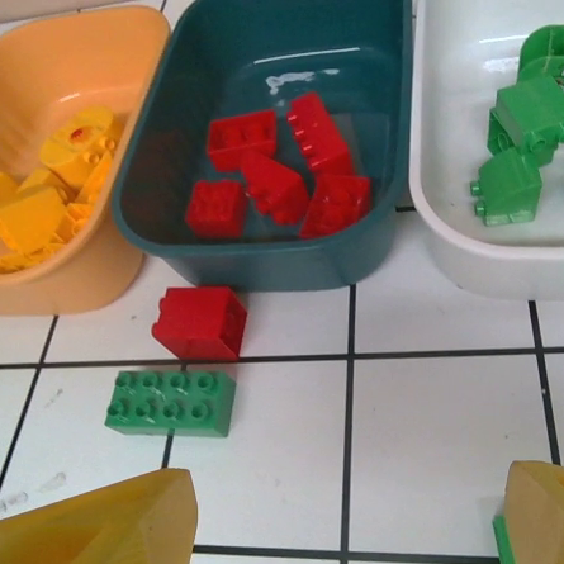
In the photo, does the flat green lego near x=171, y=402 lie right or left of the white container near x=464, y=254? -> Left.
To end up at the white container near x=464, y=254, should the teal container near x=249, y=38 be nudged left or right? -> Right.
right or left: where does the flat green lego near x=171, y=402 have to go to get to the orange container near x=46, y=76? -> Left.
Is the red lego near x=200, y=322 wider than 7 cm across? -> No.
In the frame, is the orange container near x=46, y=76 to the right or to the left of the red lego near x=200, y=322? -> Left.
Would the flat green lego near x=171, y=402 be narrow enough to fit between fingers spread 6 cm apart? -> Yes.
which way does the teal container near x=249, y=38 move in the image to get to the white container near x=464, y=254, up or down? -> Down.
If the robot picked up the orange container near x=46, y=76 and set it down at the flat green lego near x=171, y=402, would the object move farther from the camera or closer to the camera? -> Closer.
